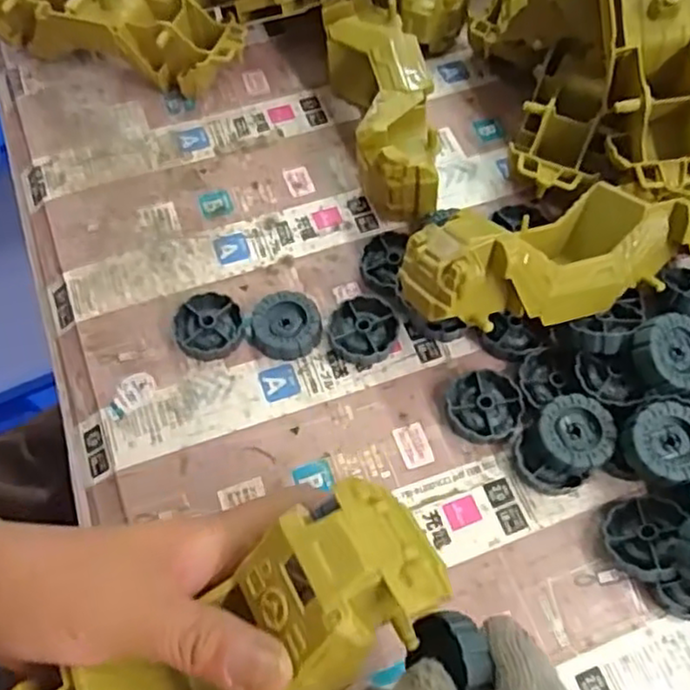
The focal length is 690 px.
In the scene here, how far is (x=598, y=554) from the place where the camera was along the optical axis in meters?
0.339

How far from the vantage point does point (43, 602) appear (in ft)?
0.778

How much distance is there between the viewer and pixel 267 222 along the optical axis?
1.414 ft

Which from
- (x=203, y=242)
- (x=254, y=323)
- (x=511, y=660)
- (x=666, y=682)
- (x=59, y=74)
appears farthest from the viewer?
(x=59, y=74)

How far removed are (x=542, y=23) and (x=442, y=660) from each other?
36.6 cm

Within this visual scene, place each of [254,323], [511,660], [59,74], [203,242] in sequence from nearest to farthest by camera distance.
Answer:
[511,660] → [254,323] → [203,242] → [59,74]

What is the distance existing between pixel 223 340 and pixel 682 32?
292mm

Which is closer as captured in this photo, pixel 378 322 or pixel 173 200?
pixel 378 322

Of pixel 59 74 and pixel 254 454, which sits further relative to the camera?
pixel 59 74

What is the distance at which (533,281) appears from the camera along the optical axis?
13.27 inches

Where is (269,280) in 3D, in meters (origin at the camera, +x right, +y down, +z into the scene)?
(-0.045, -0.038, 0.411)

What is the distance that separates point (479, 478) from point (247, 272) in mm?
180

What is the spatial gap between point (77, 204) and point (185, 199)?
69 millimetres

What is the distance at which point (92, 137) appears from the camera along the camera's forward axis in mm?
463

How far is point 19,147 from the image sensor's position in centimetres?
46.7

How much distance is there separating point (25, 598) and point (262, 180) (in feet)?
0.951

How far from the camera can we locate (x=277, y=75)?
49.5 centimetres

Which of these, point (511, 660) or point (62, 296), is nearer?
point (511, 660)

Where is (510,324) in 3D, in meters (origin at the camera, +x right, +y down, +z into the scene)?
(0.091, -0.011, 0.383)

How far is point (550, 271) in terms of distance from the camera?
0.343 metres

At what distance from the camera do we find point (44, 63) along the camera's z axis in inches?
19.56

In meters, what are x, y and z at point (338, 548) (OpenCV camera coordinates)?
(-0.002, 0.068, 0.228)

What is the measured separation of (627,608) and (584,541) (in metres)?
0.035
